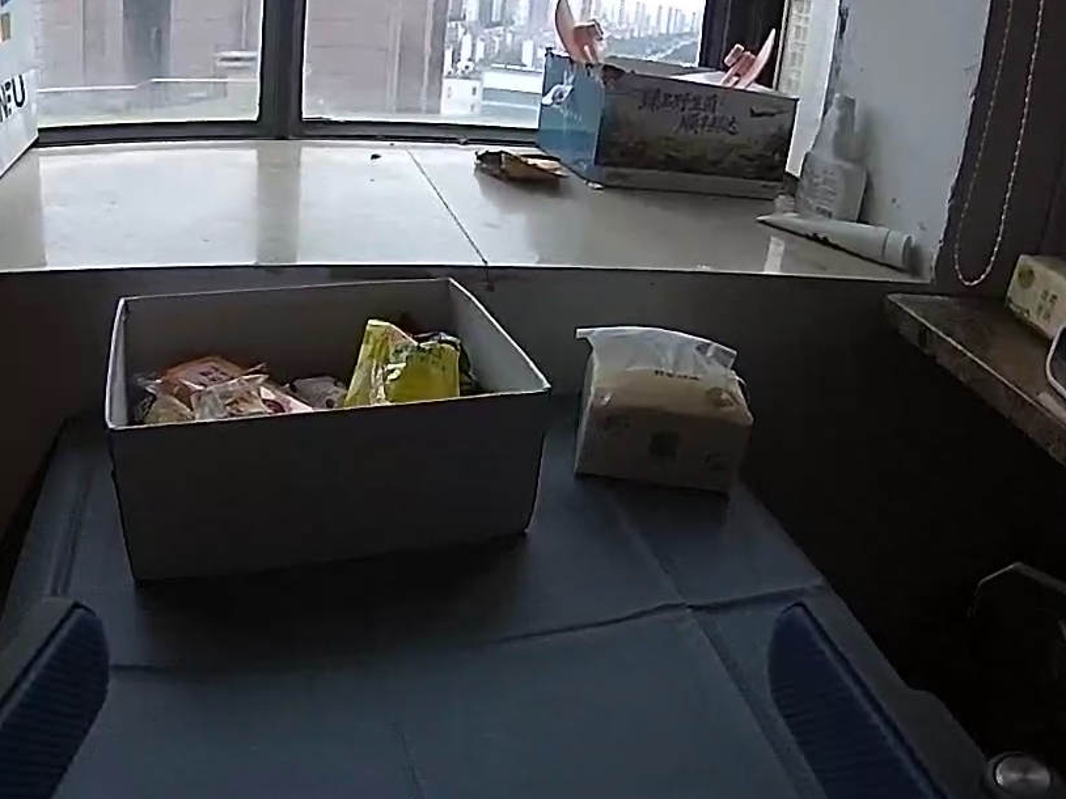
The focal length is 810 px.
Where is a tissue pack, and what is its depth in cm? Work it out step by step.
Position in the image: (663, 408)
Edge pixels: (649, 483), (672, 330)
Size in pixels = √((672 - 649)² + (483 - 330)²) = 155 px
Actual size ≈ 12.8 cm
Distance = focal length × actual size / size in pixels = 810 × 12.8 / 155 = 66.9 cm
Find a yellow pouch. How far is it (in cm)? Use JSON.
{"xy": [400, 366], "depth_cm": 59.3}
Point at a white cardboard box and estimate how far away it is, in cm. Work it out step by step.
Position in the image: (329, 465)
Edge pixels: (109, 442), (548, 408)
Size in pixels = √((548 - 109)² + (442 - 408)²) = 440 px
Actual size ≈ 28.6 cm
Distance = focal length × actual size / size in pixels = 810 × 28.6 / 440 = 52.6 cm
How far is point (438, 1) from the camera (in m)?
1.145
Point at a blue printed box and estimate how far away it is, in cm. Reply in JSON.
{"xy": [669, 119], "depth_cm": 100.0}
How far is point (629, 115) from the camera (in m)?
0.988
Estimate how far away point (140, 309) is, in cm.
62.6
